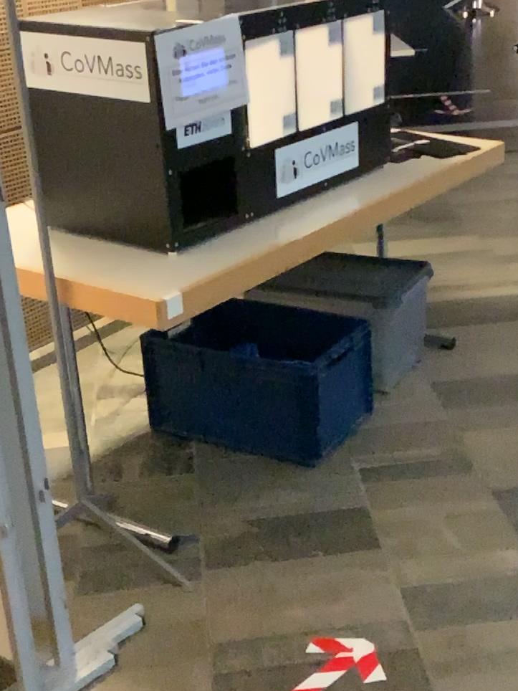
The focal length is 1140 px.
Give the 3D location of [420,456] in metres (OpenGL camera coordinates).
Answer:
(0.47, -0.32, -3.27)

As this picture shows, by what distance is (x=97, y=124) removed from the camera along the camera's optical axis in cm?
274

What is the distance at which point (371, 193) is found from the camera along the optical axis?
10.5 feet

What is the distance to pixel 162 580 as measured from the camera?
278 centimetres

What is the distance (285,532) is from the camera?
2.94 meters

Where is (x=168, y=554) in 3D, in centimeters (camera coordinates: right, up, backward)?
(-23, -52, -286)

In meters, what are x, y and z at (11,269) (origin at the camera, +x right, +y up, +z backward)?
(-0.56, 0.18, -2.67)

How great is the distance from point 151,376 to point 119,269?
2.70ft

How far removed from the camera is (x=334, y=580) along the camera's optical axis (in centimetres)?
273

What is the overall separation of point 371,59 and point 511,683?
5.99ft

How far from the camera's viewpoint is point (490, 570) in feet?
8.90

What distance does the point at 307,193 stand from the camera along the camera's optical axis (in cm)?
315

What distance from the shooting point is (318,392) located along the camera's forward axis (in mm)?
3228

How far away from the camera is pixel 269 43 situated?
2.93 m
